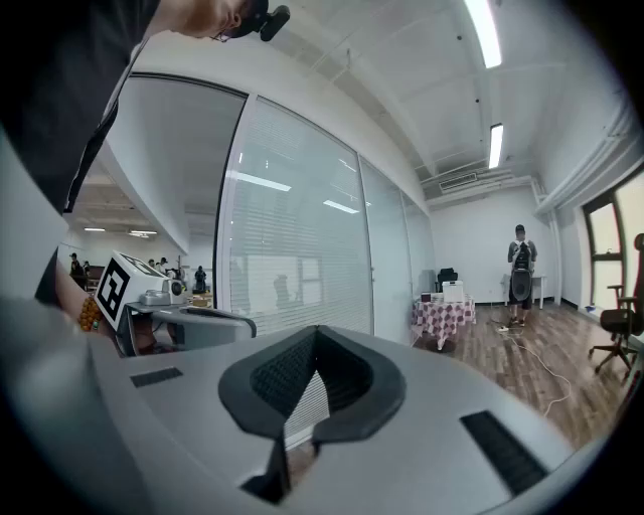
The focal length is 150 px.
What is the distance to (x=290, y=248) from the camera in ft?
2.727

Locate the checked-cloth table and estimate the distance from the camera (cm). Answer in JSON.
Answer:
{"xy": [443, 314], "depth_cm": 143.7}

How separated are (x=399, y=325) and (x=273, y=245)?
176.8 cm

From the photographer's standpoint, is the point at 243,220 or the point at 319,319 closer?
the point at 243,220

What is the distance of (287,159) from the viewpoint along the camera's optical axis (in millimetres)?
884

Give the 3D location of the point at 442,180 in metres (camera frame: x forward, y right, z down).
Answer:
(3.051, 3.088, -1.844)

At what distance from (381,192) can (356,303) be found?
1327mm

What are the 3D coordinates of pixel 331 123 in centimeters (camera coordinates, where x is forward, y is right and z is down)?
(124.2, 10.5, -129.2)

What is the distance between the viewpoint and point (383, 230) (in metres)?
1.581

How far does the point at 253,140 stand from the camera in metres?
0.736

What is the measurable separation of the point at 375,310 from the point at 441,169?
396.6 cm

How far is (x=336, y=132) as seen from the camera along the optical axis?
1273 millimetres

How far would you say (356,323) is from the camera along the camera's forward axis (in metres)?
1.120

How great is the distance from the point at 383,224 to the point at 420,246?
1481mm

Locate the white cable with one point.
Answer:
[532, 352]

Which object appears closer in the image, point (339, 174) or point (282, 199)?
point (282, 199)

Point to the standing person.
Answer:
[519, 232]

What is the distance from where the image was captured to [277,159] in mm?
836

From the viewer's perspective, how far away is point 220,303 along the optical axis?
0.559 meters

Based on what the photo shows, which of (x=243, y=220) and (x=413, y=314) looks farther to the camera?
(x=413, y=314)
